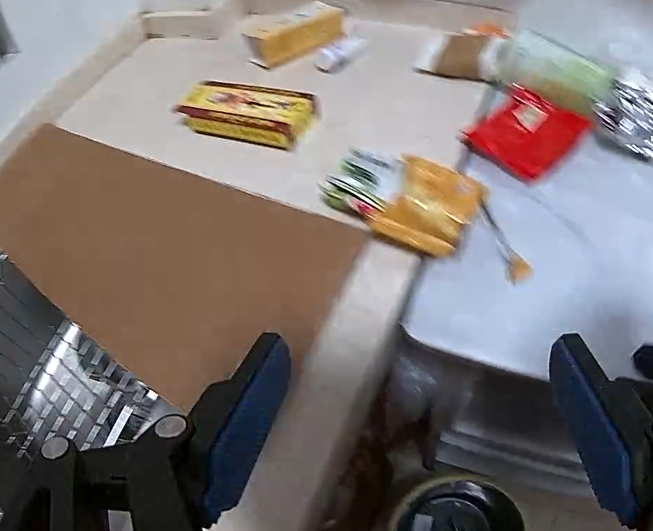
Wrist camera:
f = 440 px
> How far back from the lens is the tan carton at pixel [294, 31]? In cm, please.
46.6
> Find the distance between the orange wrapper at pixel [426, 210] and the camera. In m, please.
0.286
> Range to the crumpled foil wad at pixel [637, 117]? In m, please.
0.299
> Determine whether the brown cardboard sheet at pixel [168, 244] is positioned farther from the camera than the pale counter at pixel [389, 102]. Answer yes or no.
no
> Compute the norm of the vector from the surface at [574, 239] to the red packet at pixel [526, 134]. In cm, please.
11.7
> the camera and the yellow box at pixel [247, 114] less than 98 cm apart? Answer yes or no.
yes
